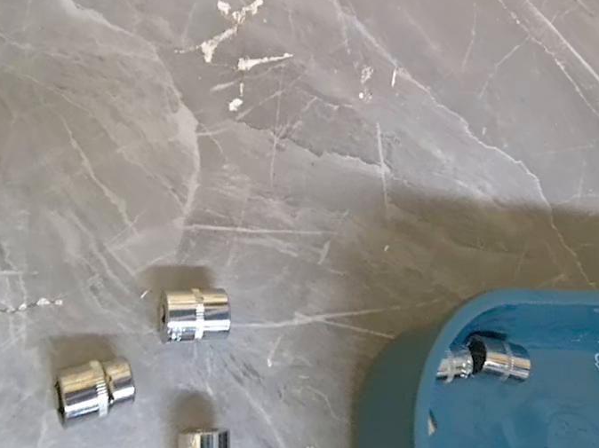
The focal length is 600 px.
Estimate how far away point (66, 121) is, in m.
0.244
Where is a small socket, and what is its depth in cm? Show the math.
Pixel: (94, 387)
Opposite edges: (57, 397), (133, 379)
Size in the image = √((133 - 57)² + (397 - 379)²) = 78 px
Physical size ≈ 2.6 cm
Depth = focal length · physical size / size in the image = 600 · 2.6 / 78 = 20.0 cm
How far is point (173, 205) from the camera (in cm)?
25.1
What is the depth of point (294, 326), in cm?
25.7
